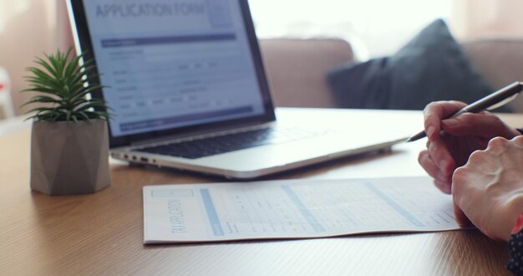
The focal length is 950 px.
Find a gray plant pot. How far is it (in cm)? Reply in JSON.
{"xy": [69, 157], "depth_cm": 91.1}
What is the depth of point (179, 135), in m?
1.112
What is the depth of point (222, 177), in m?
0.979
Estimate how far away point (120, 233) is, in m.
0.823
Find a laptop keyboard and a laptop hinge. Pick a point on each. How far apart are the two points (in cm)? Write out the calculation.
Laptop keyboard: at (229, 143), depth ≈ 106.9 cm
Laptop hinge: at (202, 135), depth ≈ 113.3 cm
Gap in the image plane ≈ 3.5 cm
Depth gap = 113.3 - 106.9 = 6.4 cm
Straight-line distance = √(gap in the image plane² + depth gap²) = √(3.5² + 6.4²) = 7.3 cm
